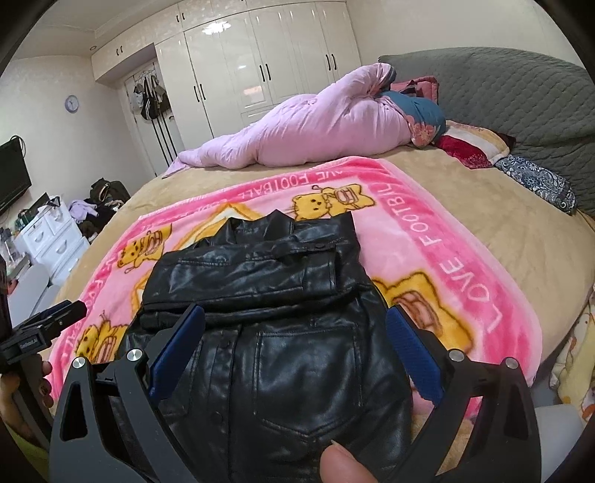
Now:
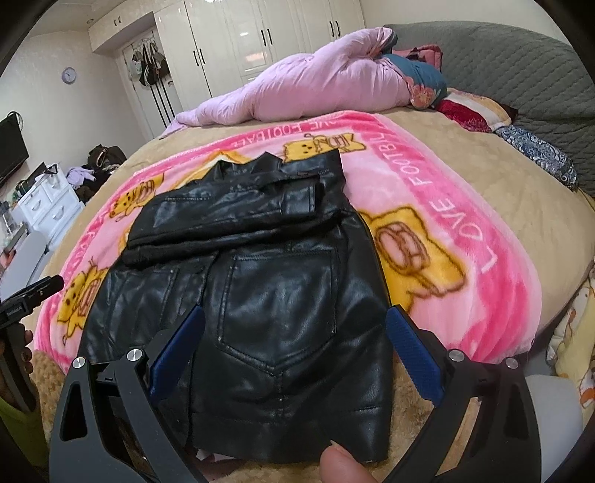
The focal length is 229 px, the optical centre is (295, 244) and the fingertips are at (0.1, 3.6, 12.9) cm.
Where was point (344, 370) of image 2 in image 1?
[370, 435]
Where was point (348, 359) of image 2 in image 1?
[374, 426]
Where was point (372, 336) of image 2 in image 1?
[394, 407]
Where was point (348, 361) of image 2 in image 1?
[374, 428]
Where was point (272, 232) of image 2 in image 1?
[294, 307]
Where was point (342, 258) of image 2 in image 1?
[363, 334]
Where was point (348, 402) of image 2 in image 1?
[375, 461]
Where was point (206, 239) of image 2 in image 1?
[228, 312]
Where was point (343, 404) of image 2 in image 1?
[371, 462]
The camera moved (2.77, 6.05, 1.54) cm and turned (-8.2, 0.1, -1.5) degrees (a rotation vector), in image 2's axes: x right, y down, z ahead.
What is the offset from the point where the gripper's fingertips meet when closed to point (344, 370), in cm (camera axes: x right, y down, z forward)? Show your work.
In image 1: (370, 435)
Lens distortion: too large to triangulate
Depth ≈ 16.5 cm
Right of the camera ≈ 4.0 cm
Down from the camera ≈ 10.3 cm
Offset = (right, down, depth) - fingertips = (4.0, 10.3, 16.5) - (0.1, 3.6, 12.9) = (3.9, 6.7, 3.6) cm
Would closing now pinch that exact spot? no
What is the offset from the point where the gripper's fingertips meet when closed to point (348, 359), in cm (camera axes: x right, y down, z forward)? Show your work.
In image 1: (374, 426)
Lens distortion: too large to triangulate
Depth ≈ 17.0 cm
Right of the camera ≈ 4.4 cm
Down from the camera ≈ 9.6 cm
Offset = (right, down, depth) - fingertips = (4.4, 9.6, 17.0) - (0.1, 3.6, 12.9) = (4.3, 6.0, 4.1) cm
Would closing now pinch that exact spot? no
